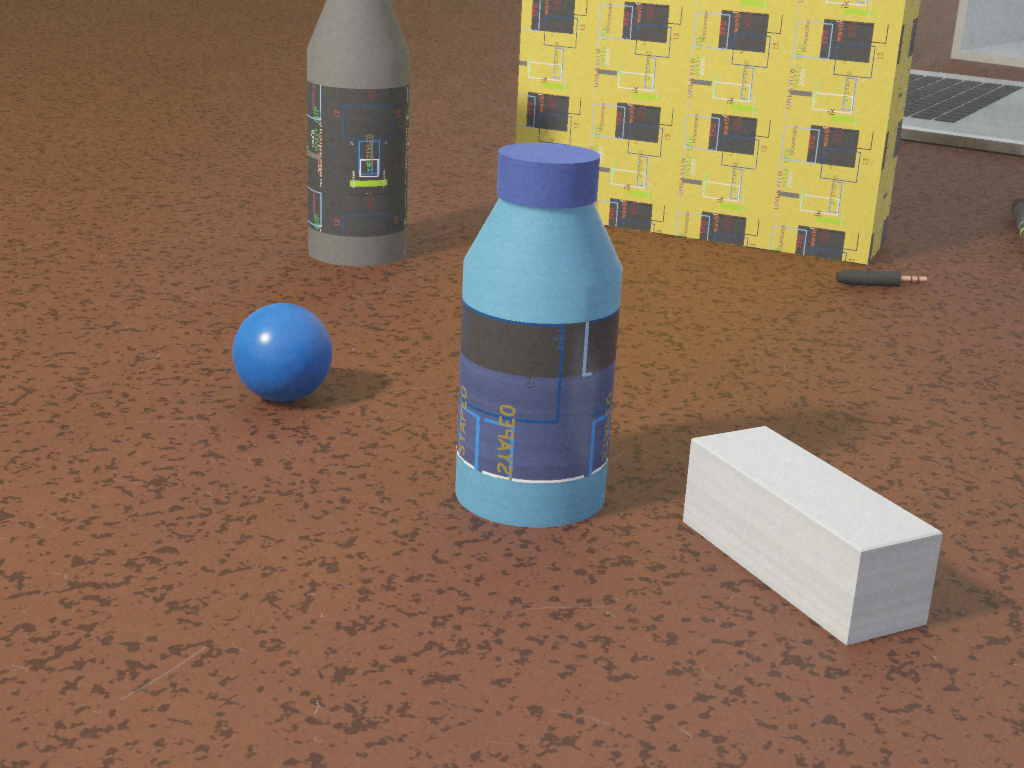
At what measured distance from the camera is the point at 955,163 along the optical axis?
0.997m

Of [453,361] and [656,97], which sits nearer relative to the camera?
[453,361]

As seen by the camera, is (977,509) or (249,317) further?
(249,317)

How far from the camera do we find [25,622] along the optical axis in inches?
13.91

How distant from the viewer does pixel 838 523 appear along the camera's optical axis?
36.5 cm

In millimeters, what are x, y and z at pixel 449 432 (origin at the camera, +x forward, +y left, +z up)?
(484, 22, -17)

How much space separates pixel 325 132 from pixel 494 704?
0.391 m

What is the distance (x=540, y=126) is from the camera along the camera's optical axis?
30.34 inches

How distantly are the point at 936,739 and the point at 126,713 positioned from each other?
0.191m

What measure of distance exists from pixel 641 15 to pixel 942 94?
0.601 meters

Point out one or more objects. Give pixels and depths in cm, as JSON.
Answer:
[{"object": "bottle", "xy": [538, 344], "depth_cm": 39.6}, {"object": "block", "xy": [812, 533], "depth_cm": 36.8}]

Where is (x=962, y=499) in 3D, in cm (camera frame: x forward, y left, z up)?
(45.1, -14.9, -3.8)

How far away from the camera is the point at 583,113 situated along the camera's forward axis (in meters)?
0.758

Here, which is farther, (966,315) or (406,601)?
(966,315)

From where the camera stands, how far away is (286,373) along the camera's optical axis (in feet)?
1.588

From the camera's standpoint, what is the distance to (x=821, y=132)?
2.322ft

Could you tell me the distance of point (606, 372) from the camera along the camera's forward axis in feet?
1.350

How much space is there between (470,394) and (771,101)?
367mm
